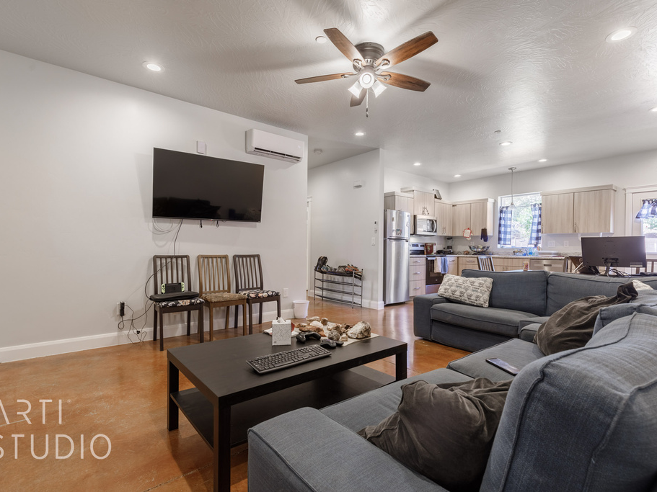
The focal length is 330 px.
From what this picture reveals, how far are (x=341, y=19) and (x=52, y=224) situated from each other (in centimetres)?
319

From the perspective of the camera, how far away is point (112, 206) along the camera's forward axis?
3.45 metres

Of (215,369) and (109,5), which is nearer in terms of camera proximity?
(215,369)

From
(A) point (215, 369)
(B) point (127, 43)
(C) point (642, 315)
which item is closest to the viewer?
(C) point (642, 315)

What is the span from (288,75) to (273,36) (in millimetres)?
627

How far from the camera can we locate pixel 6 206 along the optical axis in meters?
2.94

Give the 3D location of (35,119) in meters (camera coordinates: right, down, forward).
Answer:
(-2.73, -1.18, 3.05)

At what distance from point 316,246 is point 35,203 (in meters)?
4.66

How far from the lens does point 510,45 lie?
273cm

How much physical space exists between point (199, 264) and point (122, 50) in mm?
2229

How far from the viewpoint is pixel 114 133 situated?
3.45m

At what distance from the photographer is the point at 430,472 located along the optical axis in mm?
798

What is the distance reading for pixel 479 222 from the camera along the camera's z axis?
24.7ft

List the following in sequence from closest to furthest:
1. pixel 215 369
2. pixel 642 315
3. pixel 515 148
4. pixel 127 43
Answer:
pixel 642 315 → pixel 215 369 → pixel 127 43 → pixel 515 148

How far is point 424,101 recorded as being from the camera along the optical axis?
149 inches

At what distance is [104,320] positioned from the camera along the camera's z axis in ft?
11.2

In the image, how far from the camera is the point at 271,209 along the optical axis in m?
4.64

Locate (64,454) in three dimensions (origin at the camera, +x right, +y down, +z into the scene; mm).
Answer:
(-1375, 1085, 1707)

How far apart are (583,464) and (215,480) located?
135 cm

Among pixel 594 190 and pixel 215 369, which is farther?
pixel 594 190

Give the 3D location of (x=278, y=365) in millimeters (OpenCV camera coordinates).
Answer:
(-255, 610, 1683)

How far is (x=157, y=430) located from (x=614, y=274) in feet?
17.0
